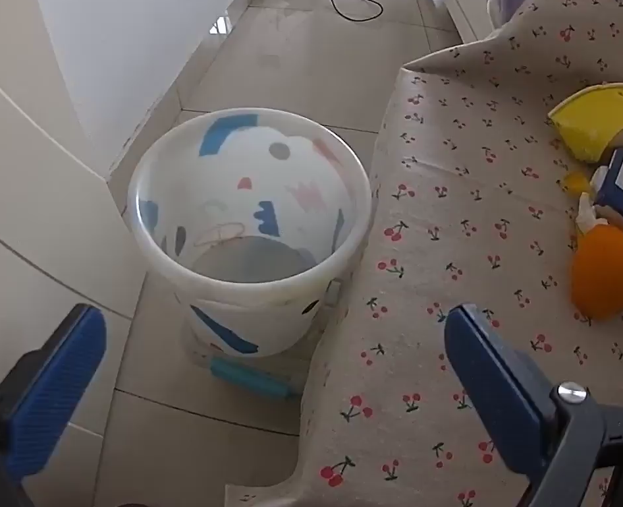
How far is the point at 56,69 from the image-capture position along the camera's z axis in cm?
28.4

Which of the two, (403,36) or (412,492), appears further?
(403,36)

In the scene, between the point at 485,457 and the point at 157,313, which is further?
the point at 157,313

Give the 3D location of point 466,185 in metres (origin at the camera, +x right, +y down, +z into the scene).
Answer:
(0.122, -0.050, 0.298)

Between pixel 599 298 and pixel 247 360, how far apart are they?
326mm

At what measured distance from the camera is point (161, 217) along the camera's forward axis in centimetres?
34.3

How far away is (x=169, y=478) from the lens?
43.6 cm

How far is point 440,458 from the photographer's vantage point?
0.633ft

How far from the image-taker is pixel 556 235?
278mm

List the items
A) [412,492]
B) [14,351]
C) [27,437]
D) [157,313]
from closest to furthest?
[27,437]
[412,492]
[14,351]
[157,313]

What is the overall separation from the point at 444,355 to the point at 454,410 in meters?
0.034

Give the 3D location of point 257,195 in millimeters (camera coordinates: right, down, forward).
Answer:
(-57, -62, 429)

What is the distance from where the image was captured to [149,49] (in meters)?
0.621

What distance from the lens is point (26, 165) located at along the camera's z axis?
26.8cm

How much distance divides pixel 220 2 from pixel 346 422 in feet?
3.467

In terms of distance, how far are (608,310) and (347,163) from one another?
0.239 m

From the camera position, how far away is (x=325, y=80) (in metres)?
0.903

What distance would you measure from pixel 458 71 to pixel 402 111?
10.1cm

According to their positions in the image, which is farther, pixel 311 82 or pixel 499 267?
pixel 311 82

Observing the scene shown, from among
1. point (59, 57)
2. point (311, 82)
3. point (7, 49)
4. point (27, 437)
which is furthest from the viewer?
point (311, 82)

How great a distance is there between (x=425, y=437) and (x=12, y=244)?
1.063 ft

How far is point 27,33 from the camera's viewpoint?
229 mm

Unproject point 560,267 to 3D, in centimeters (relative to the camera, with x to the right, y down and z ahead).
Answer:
(18.7, 1.7, 26.3)
